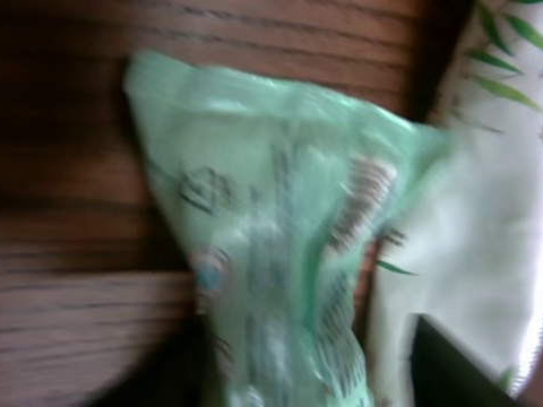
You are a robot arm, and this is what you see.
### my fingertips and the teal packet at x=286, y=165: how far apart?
Approx. 44 millimeters

